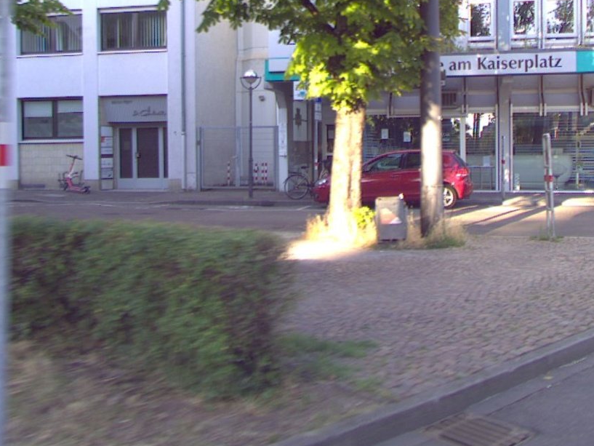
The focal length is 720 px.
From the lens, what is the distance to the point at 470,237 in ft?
38.5

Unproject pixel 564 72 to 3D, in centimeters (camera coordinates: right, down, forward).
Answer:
(827, -447, 2193)

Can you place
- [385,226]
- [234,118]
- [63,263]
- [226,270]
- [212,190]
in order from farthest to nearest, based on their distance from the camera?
1. [234,118]
2. [212,190]
3. [385,226]
4. [226,270]
5. [63,263]

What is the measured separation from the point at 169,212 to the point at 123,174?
8.90 meters

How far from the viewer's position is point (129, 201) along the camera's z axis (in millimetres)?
21697

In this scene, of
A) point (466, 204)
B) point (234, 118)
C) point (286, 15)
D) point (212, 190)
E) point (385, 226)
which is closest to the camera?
point (385, 226)

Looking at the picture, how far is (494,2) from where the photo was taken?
2215 cm

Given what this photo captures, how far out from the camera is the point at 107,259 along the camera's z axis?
4839 millimetres

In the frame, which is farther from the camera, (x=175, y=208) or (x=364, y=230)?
(x=175, y=208)

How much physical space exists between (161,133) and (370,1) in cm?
1661

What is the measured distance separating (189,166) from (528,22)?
13.0 meters

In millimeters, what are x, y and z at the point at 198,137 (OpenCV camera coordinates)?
(-3322, -2766, 24184)

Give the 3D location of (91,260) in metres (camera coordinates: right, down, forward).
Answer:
(-1.41, 0.24, 5.01)

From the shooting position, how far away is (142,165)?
25683 mm

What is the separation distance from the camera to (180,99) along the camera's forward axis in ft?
79.1

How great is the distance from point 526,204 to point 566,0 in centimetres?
1101

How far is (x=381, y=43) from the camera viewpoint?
33.3ft

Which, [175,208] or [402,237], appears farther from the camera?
[175,208]

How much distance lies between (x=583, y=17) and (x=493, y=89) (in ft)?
11.1

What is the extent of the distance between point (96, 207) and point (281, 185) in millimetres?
6522

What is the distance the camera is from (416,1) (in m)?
11.6

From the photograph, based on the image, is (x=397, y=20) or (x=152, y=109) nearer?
(x=397, y=20)

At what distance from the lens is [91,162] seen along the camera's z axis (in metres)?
25.1
